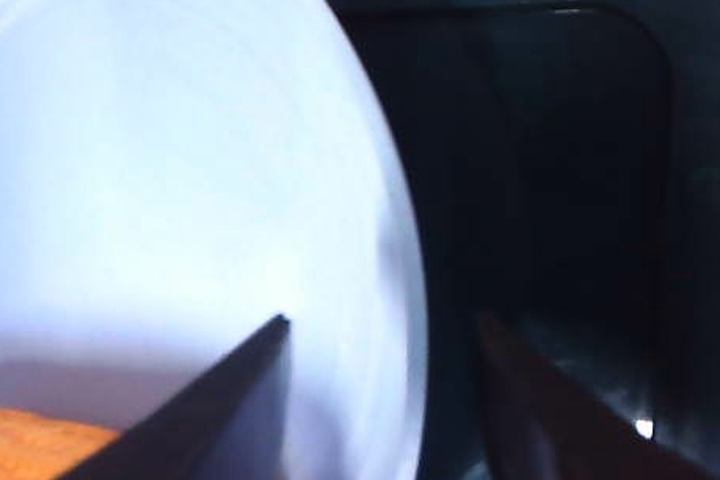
If the photo were rotated 360 degrees, which side would the black tray at pixel (567, 88) end up on, left or right?

right

To tow the plate at pixel (132, 151) further from the centre of the photo, which side of it should the rope be tied to, right or left?

left

